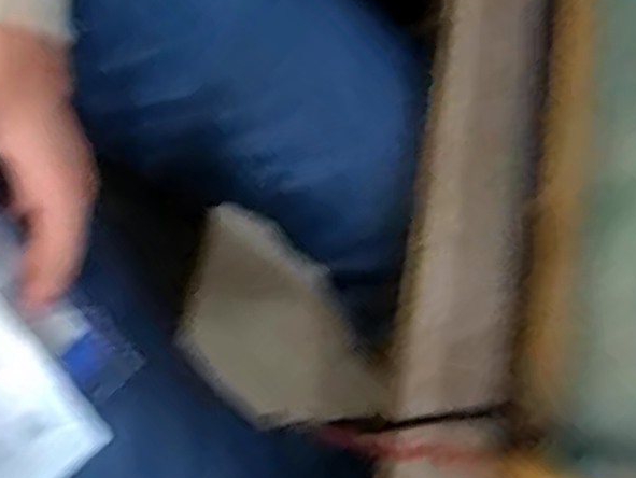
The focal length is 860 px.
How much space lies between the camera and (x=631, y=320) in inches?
7.61

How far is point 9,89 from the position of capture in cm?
33.4

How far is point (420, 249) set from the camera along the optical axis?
1.165 ft

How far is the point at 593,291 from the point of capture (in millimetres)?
197

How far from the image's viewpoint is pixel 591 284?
19.7 centimetres

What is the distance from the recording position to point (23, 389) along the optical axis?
0.34m

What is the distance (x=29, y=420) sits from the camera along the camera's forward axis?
336 millimetres

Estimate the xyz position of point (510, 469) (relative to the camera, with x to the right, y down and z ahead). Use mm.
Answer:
(38, 46, 189)

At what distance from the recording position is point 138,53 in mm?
436

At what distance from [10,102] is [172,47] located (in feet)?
0.40

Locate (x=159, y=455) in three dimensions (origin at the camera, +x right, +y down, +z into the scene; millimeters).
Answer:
(-77, 103, 418)

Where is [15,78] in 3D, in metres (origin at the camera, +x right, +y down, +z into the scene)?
(-0.124, -0.066, 0.337)

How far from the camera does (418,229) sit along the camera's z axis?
14.04 inches
